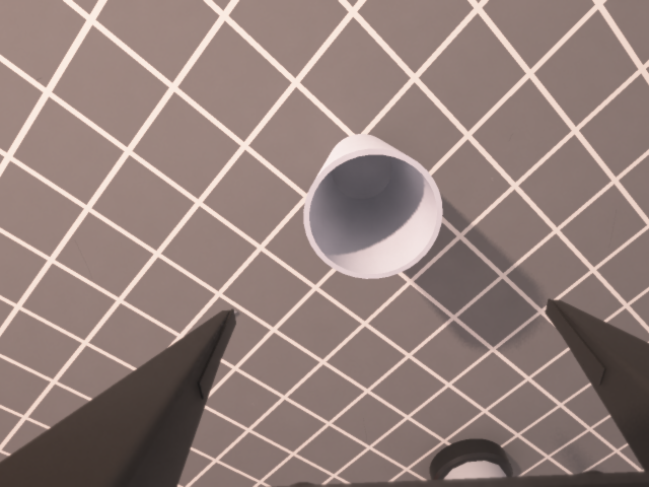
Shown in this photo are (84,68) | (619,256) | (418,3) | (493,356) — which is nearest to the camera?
(418,3)

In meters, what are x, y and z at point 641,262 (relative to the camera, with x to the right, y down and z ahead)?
(0.281, 0.017, 0.331)

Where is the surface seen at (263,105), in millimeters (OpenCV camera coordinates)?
(-42, -96, 285)

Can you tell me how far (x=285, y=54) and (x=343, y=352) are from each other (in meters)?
0.255

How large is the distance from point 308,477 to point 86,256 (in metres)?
0.324

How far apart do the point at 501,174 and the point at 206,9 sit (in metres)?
0.234

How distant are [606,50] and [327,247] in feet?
0.787

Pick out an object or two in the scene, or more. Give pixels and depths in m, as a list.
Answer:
- cup (371,209): 0.292 m

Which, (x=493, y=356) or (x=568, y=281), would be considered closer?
(x=568, y=281)

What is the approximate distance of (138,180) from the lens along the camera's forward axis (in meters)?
0.311

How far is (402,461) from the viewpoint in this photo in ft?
1.449

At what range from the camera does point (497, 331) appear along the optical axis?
365mm

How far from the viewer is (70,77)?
282 mm

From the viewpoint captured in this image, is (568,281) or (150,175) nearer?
(150,175)

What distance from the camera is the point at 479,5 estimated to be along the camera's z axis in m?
0.254

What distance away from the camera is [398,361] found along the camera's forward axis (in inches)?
15.02

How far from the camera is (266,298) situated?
0.353 metres

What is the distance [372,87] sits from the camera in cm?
27.8
